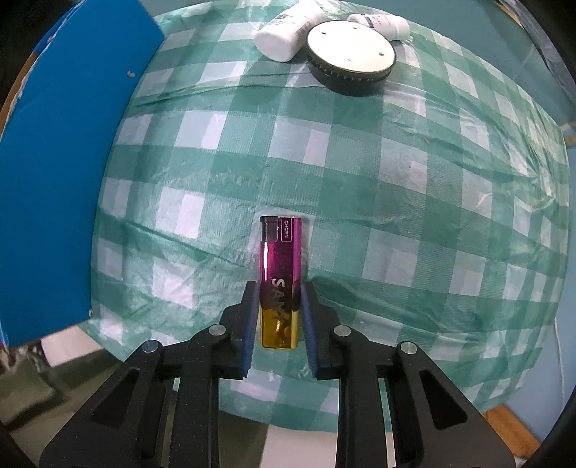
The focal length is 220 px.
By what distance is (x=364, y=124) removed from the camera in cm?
12.4

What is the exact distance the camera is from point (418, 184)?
121 millimetres

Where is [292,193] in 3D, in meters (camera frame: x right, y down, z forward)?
(0.008, -0.023, 0.130)

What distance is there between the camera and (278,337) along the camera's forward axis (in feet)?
0.380

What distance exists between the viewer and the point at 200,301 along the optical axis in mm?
136

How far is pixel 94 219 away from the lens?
14.8cm

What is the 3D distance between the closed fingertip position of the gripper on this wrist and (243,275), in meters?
0.025

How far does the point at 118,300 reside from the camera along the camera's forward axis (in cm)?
14.5

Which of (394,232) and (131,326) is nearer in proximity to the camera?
(394,232)

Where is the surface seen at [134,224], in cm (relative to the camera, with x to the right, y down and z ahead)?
(-10.9, -0.6, 14.2)

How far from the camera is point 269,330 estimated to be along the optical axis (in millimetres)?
116

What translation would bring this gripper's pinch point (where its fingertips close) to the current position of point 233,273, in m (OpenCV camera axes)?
(-0.029, -0.012, 0.004)

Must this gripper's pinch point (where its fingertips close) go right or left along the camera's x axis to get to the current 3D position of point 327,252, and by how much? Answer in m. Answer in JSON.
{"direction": "right", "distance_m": 0.027}

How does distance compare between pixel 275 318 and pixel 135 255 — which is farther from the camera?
pixel 135 255

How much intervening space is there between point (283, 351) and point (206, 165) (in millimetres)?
131

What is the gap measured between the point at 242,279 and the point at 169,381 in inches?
3.08

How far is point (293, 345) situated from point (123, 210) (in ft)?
0.517

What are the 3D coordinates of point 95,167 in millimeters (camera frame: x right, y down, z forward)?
(-156, -56, 135)

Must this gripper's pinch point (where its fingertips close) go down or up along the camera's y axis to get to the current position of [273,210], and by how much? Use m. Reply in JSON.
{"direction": "up", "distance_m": 0.050}

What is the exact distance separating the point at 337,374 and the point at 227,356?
0.127 ft

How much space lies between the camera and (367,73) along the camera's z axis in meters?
0.097

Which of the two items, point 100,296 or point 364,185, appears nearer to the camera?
point 364,185

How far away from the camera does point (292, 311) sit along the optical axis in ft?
0.380

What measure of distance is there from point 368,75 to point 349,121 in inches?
1.36

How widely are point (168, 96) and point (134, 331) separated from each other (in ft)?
0.642
